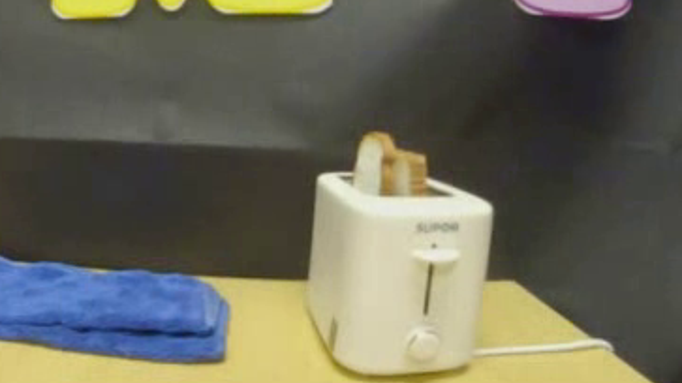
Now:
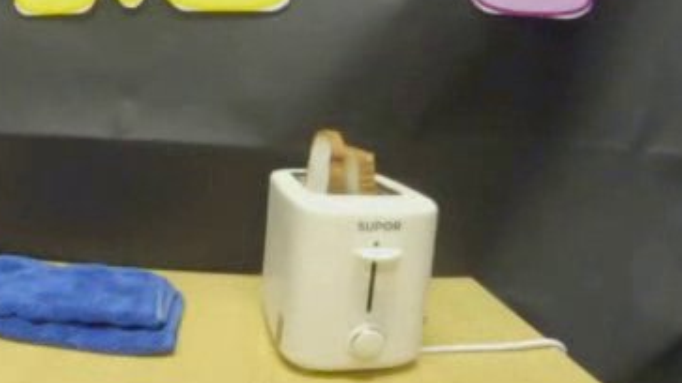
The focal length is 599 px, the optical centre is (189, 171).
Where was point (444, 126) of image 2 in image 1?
[490, 128]
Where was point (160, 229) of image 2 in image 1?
[206, 235]
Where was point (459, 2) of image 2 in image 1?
[502, 3]
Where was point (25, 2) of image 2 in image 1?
[62, 6]
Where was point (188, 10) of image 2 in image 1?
[230, 12]
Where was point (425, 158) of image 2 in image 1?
[471, 160]
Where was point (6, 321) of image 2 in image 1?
[51, 330]
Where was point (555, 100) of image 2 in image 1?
[597, 101]
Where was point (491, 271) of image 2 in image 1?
[532, 273]
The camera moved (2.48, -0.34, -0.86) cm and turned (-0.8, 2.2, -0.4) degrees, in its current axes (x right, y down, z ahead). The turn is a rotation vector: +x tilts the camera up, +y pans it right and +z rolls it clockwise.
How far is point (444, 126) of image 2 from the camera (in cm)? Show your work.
Same point in image 1: (490, 128)
Lens distortion: too large to triangulate
Depth by eye ≈ 65.9 cm
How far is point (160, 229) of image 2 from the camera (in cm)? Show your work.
Same point in image 1: (206, 235)
Lens distortion: too large to triangulate
Depth by eye ≈ 75.2 cm
